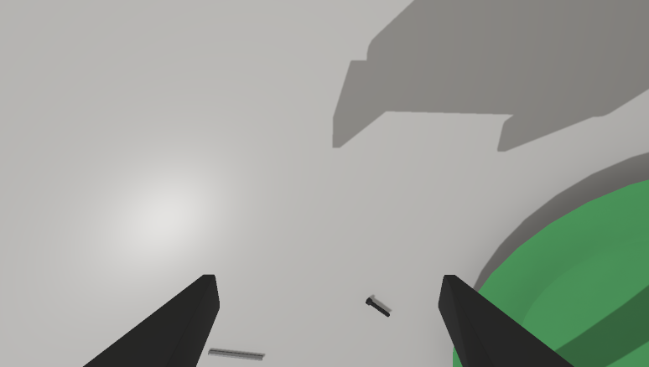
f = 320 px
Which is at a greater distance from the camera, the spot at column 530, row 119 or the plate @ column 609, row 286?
The plate @ column 609, row 286.

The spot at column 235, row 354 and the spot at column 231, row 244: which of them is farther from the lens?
The spot at column 235, row 354.

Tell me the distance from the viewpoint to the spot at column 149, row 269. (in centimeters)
21.7 cm.

